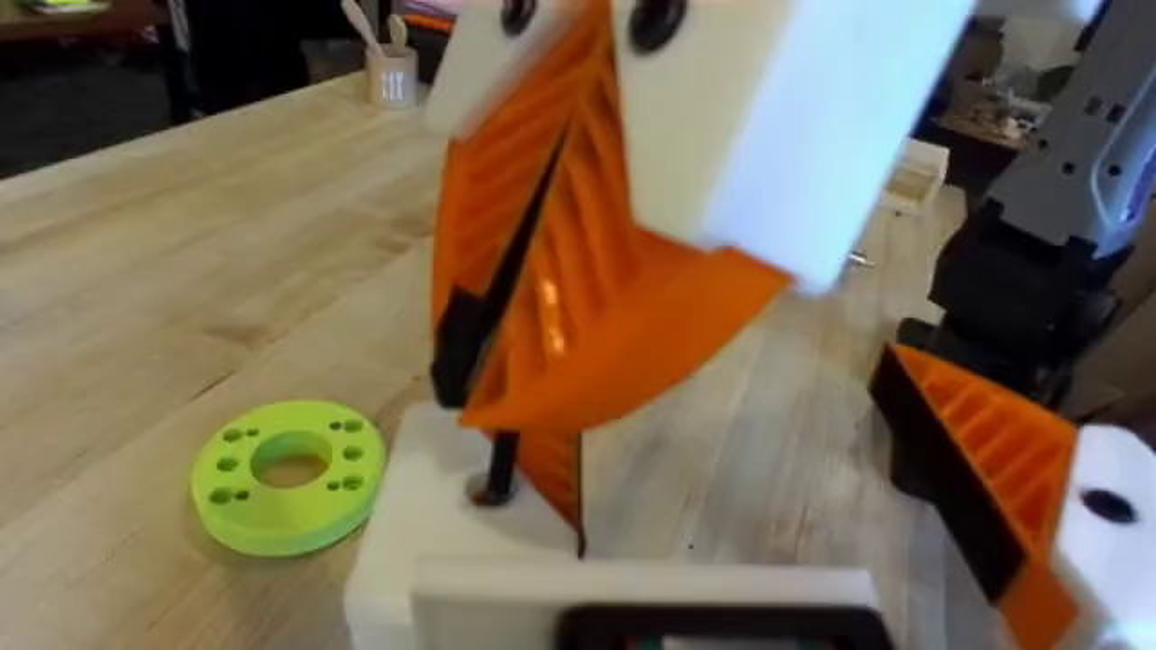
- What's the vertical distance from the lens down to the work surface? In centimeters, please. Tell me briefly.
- The camera is at 27.8cm.
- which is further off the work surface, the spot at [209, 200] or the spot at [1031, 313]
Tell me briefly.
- The spot at [1031, 313] is higher.
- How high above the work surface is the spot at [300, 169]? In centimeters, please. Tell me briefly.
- It's 0.0cm up.
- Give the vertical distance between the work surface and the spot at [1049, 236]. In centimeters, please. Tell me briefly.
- It's 13.9cm up.
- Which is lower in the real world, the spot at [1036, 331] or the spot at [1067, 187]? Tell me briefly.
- The spot at [1036, 331] is lower.
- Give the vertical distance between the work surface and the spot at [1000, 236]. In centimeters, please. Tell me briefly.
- Its height is 12.3cm.
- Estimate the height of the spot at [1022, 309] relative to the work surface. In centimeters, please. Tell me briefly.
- Its height is 9.6cm.
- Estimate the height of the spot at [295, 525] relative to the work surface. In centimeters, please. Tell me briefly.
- Its height is 2.0cm.
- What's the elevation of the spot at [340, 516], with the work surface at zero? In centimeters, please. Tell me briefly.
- It's 1.9cm up.
